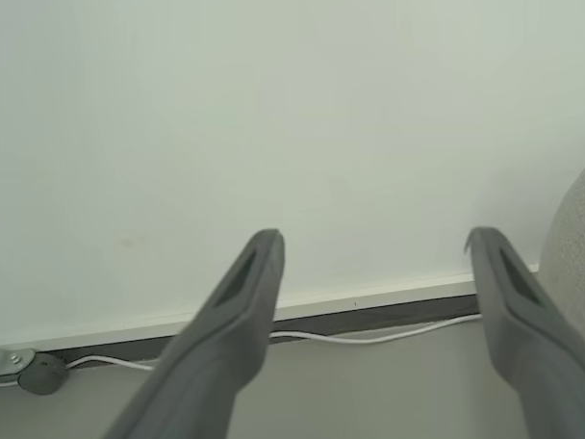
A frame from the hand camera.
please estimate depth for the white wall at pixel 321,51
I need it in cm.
About 42.0 cm.
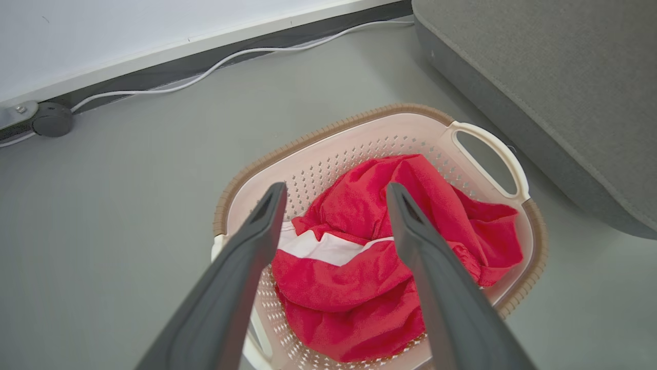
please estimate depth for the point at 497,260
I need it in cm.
About 23.2 cm.
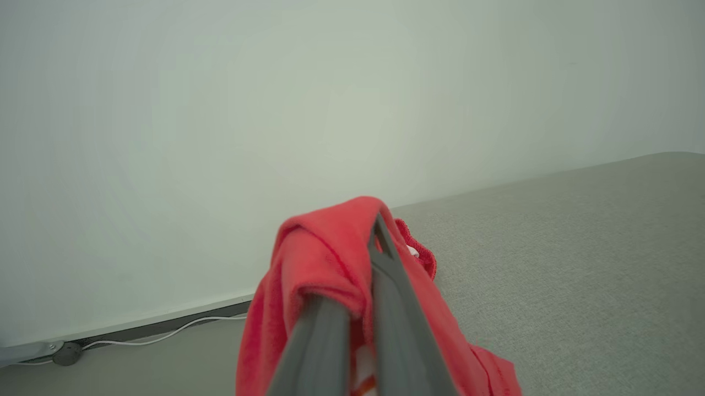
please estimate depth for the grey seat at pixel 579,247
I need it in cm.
About 28.6 cm.
